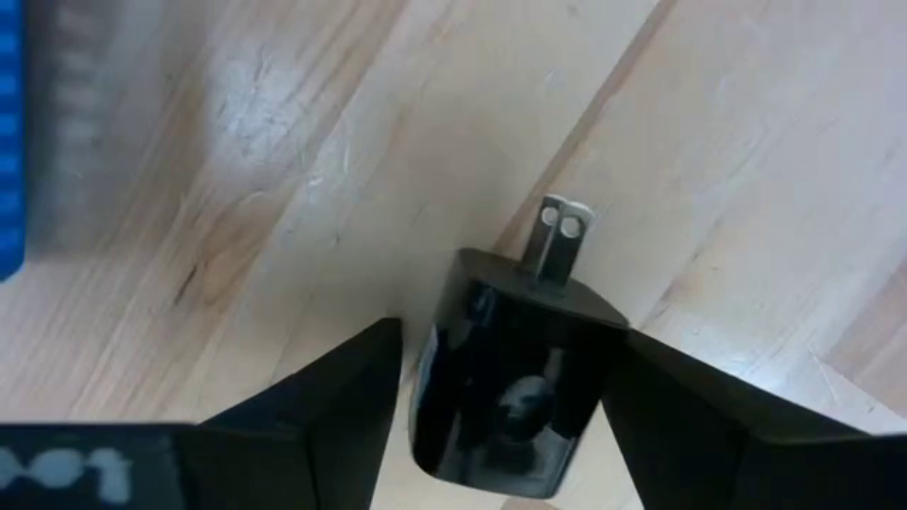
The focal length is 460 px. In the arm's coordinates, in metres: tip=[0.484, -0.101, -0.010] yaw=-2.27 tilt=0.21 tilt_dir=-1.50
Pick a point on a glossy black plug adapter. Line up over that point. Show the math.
Glossy black plug adapter: pixel (512, 370)
Going straight down, the gripper lands at: (498, 339)
Gap right in the image ≈ -0.004 m
Gap up in the image ≈ 0.005 m, after correcting for the viewing angle (in raw pixels, the point is below the landing spot)
Image right, in the arm's axes = (cos(yaw), sin(yaw)) = (cos(-2.27), sin(-2.27)) = (-0.644, -0.765)
Image up, in the arm's axes = (-sin(yaw), cos(yaw)) = (0.765, -0.644)
Move = gap right * image right + gap up * image up = -0.004 * (-0.644, -0.765) + 0.005 * (0.765, -0.644) = (0.006, 0.000) m
New position = tip + move = (0.484, -0.101) + (0.006, 0.000) = (0.490, -0.101) m
Distance to move = sqrt(0.006^2 + 0.000^2) = 0.006 m
Lined up to begin with (within 0.02 m)? 0.006 < 0.02, so yes
